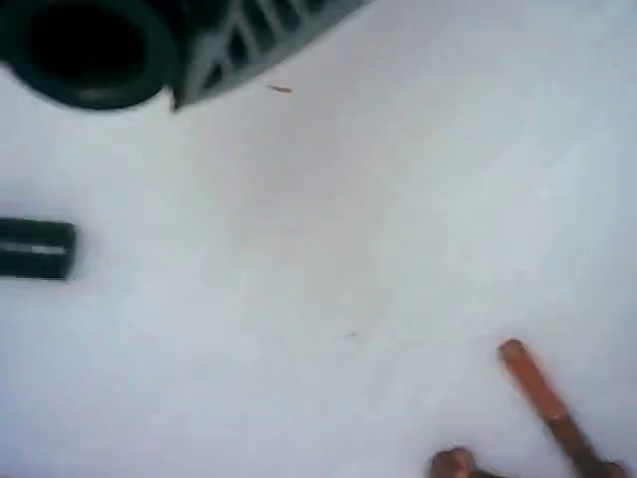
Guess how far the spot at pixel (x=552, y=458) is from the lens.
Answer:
About 250 mm
